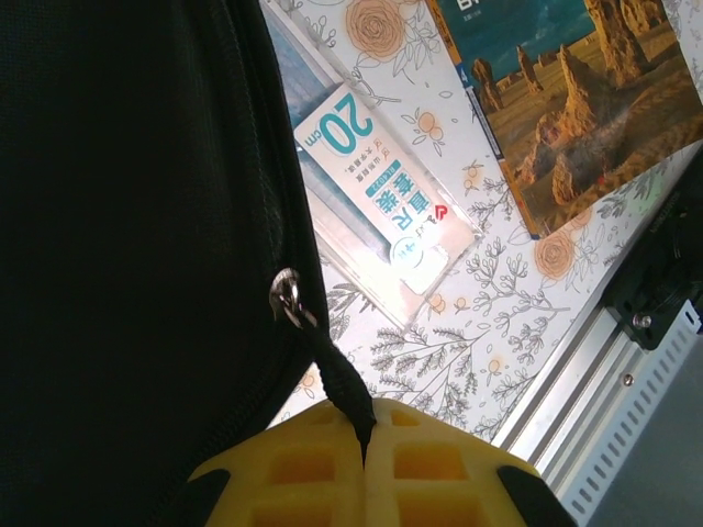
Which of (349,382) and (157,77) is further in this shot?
(157,77)

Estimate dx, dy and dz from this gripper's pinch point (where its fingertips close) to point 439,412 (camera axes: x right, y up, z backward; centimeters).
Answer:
(5.6, -6.6, -19.5)

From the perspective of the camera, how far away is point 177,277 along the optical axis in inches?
6.45

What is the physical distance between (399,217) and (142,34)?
0.17 metres

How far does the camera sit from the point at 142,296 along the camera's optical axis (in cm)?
16.4

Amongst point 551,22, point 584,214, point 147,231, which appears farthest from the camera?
point 584,214

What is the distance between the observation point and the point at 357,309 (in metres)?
0.26

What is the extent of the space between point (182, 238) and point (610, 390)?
35.0 centimetres

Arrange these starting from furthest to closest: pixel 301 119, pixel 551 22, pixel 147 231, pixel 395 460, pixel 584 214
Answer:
pixel 584 214 → pixel 551 22 → pixel 301 119 → pixel 147 231 → pixel 395 460

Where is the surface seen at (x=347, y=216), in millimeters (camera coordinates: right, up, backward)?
(-5, 29, -258)

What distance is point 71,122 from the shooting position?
0.544ft

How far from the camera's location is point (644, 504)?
0.37 m

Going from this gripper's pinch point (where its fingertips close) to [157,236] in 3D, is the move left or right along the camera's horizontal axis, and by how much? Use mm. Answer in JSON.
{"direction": "left", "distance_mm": 78}

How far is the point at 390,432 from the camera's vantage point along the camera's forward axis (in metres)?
0.07

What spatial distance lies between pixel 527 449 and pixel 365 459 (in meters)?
0.30

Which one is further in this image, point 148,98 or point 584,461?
point 584,461

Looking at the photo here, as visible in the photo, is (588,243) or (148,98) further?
(588,243)

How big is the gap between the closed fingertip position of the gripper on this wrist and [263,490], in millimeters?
37

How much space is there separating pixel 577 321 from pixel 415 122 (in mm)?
200

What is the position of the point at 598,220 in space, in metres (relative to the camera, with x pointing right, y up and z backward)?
(0.191, 0.035, -0.334)

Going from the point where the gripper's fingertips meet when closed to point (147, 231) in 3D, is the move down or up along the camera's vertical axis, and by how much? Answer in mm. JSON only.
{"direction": "up", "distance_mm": 47}

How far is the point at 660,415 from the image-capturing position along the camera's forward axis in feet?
1.23

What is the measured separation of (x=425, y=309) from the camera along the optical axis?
281 mm

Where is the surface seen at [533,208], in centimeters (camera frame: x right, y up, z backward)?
(12.5, 4.0, -30.0)

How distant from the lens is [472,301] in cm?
29.4

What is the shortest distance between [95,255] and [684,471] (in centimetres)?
50.0

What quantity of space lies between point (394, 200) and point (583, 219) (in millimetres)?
164
